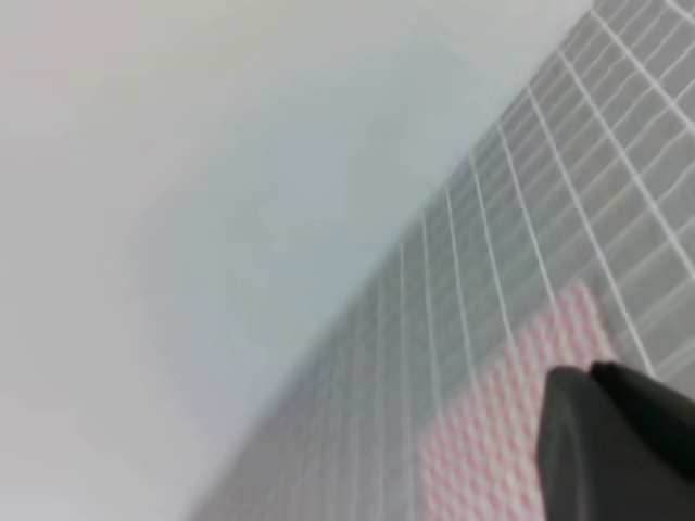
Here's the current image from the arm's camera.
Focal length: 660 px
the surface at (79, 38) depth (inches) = 28
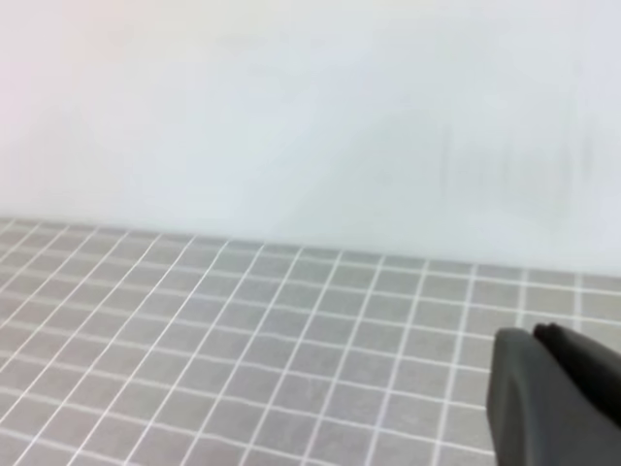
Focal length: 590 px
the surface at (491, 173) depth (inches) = 21
